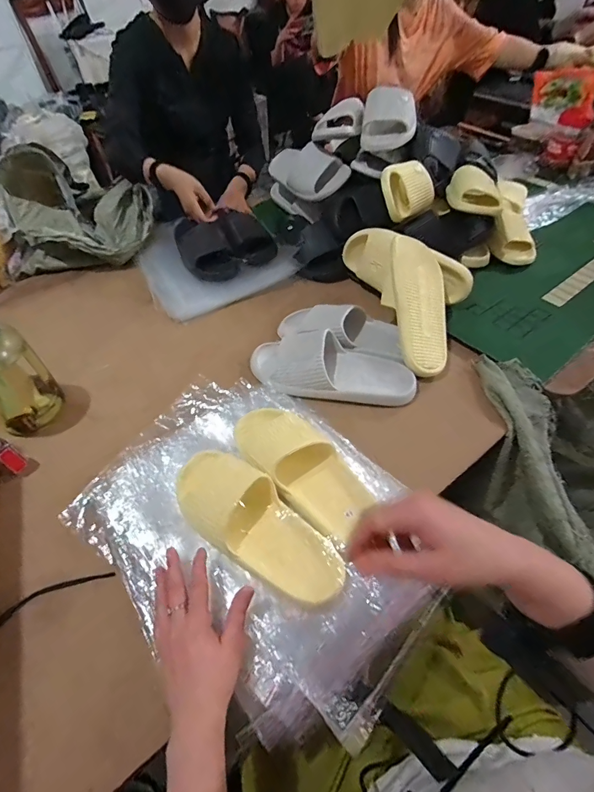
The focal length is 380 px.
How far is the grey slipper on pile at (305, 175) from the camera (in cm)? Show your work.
Edges: (283, 150), (335, 192)
Real size across the view ≈ 16.6 cm
Size in pixels = √((335 - 283)² + (192 - 150)²) = 67 px
Depth = focal length · real size / size in pixels = 380 · 16.6 / 67 = 94.1 cm
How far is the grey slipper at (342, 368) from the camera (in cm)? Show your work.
Edges: (249, 361), (416, 379)
Real size across the view ≈ 29.0 cm
Size in pixels = √((416 - 249)² + (379 - 361)²) = 168 px
Depth = focal length · real size / size in pixels = 380 · 29.0 / 168 = 65.6 cm
